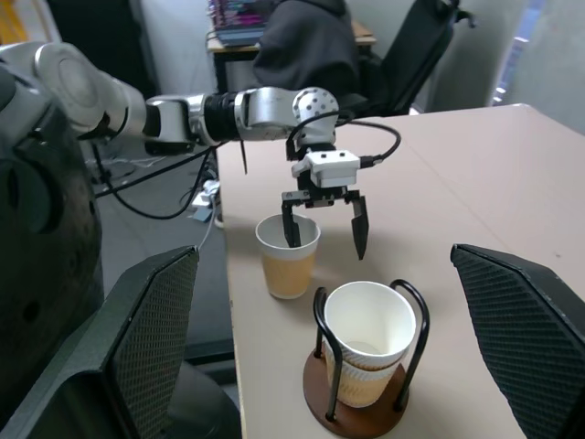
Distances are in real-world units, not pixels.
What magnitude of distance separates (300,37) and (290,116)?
0.828 metres

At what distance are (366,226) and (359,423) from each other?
0.203 meters

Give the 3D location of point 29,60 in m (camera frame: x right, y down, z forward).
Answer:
(-0.212, -0.132, 0.295)

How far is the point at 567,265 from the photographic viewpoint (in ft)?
1.551

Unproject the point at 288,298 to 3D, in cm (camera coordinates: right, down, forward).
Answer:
(-0.1, 9.2, 44.0)

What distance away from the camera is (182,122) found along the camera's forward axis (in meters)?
0.455

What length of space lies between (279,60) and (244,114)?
823 mm

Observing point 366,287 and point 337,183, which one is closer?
point 366,287

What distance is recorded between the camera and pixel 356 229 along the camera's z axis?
425 mm

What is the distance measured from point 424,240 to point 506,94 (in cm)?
106.2

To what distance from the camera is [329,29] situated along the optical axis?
1.118 m

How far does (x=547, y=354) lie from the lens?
67 mm

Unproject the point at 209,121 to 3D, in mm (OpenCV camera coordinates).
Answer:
(-98, -126, 452)

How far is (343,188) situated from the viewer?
0.424m

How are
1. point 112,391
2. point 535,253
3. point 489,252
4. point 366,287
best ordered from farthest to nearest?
point 535,253
point 366,287
point 489,252
point 112,391

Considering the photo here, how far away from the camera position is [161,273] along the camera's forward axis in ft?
0.260

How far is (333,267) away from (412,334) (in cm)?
19.8

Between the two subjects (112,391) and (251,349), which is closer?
(112,391)

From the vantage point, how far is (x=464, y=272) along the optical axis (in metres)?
0.099

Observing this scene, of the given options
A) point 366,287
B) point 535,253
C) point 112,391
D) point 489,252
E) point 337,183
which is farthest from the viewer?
point 535,253

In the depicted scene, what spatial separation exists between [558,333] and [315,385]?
1.036 feet

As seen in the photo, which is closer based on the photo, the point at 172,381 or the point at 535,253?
the point at 172,381

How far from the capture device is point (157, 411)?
71 mm
